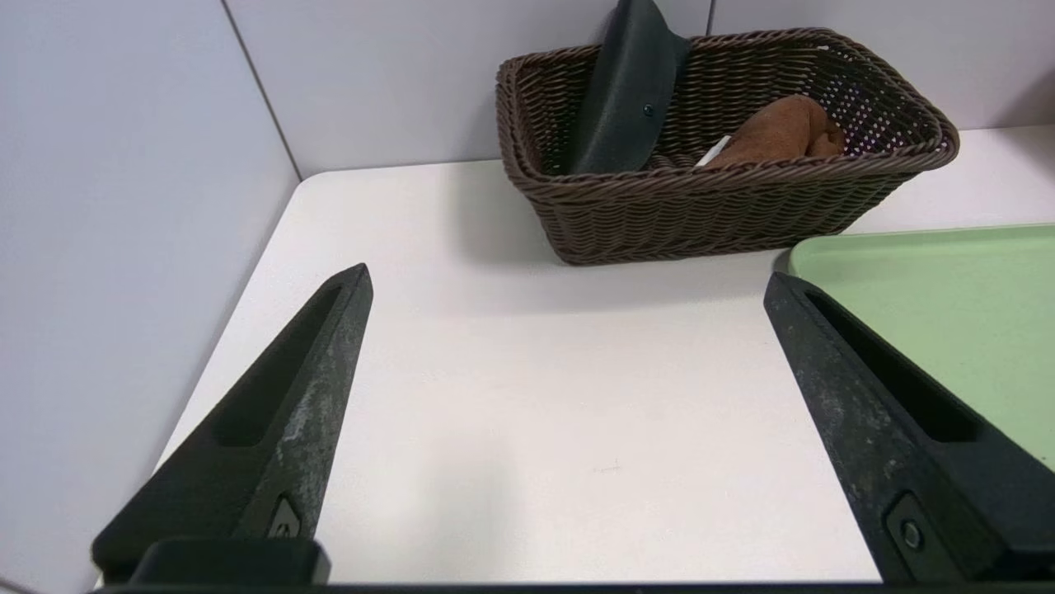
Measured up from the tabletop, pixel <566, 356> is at 0 cm.
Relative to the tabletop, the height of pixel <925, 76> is 6 cm.
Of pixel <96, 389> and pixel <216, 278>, pixel <216, 278> is lower.
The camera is 29 cm above the tabletop.
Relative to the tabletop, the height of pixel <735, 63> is 9 cm.
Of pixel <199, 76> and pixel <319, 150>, pixel <319, 150> is lower.
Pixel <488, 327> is 0 cm above the tabletop.
